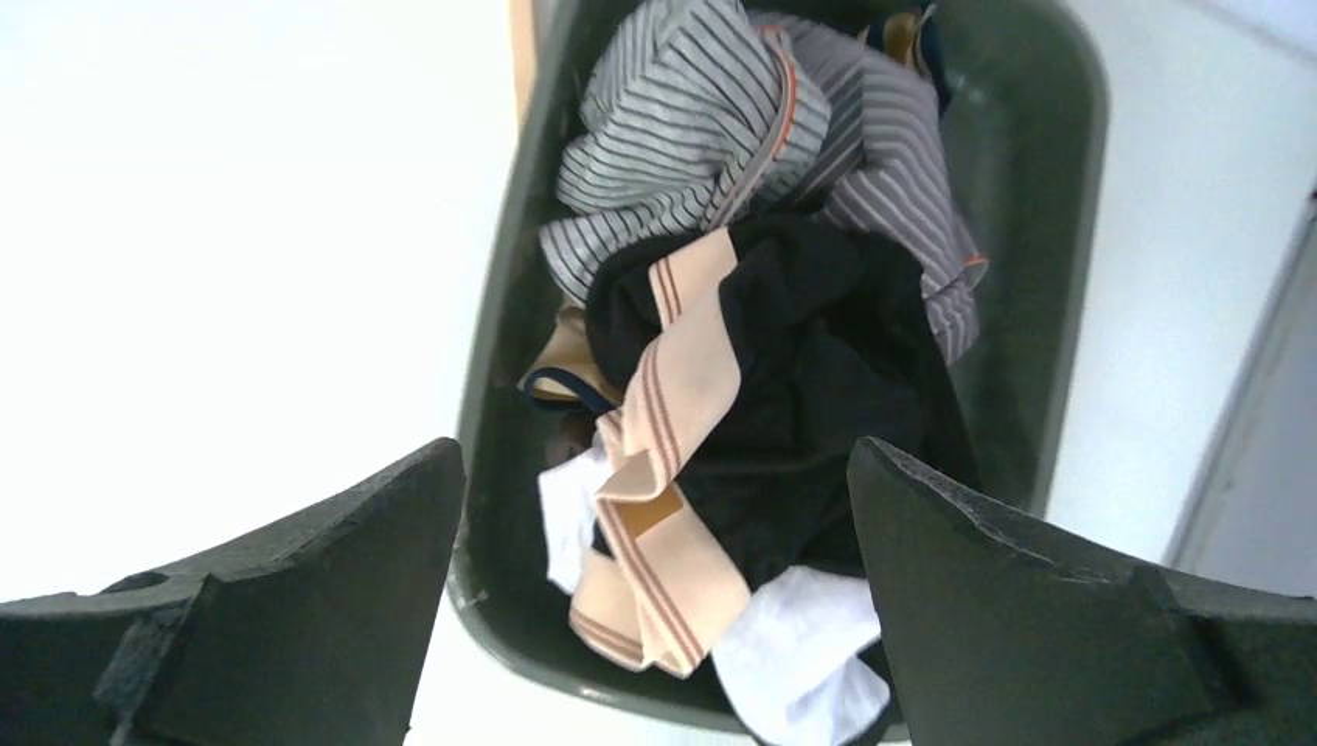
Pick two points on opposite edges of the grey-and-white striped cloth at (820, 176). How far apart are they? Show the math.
Physical span ≈ 15.8 cm
Edge pixels: (578, 139), (951, 197)
Span in the image = √((951 − 578)² + (197 − 139)²) = 377 px
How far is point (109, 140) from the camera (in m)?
0.330
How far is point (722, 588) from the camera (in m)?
0.238
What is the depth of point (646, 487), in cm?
21.3
